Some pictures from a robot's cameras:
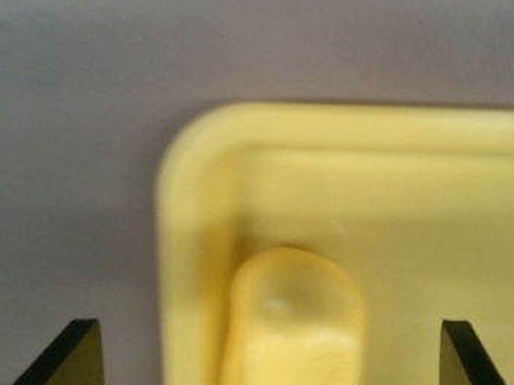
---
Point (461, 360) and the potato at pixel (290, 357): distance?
approximately 110mm
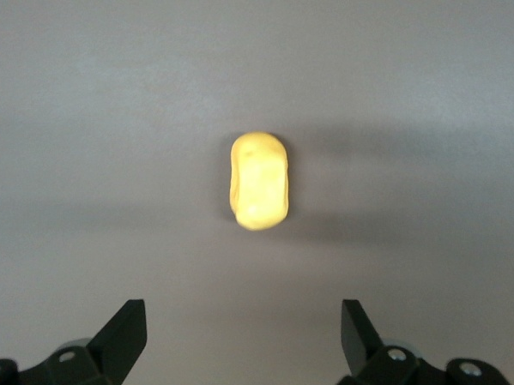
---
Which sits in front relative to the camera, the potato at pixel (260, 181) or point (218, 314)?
the potato at pixel (260, 181)
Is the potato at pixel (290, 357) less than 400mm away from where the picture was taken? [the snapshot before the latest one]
yes
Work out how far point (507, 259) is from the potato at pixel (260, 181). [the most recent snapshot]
approximately 281mm
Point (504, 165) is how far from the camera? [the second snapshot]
approximately 320mm
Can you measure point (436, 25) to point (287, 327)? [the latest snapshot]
approximately 336mm
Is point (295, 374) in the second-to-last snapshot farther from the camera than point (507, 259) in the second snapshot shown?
no
